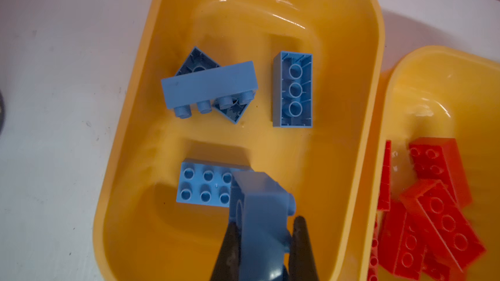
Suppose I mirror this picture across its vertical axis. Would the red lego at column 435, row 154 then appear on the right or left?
Left
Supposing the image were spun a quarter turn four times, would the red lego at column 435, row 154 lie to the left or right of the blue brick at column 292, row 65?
Right
